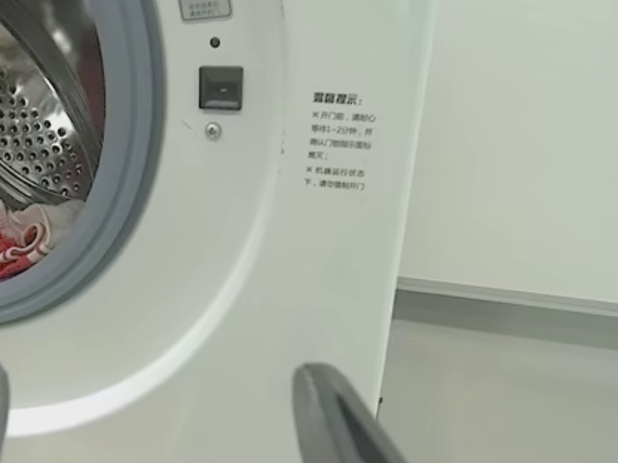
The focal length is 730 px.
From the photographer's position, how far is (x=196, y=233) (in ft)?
1.203

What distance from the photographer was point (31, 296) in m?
0.389

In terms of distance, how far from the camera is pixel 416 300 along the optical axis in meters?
1.106

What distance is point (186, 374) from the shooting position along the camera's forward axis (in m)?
0.379

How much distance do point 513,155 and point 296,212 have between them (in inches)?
23.95

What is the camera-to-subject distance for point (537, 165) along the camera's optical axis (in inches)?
35.82

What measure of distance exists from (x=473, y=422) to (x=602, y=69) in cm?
38.3

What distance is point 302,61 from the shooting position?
0.322 m

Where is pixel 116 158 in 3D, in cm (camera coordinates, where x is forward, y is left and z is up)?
(35.5, 9.4, 3.7)

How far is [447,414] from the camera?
2.753 ft

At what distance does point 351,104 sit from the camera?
1.073 feet

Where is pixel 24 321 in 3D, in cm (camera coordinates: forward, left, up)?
(39.9, 16.4, -4.8)

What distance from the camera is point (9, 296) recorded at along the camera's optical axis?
0.390 m

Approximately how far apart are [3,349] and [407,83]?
0.262m

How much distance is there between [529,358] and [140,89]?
0.750 metres

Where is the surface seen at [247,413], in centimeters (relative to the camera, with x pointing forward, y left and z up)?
(38.6, 3.2, -9.6)
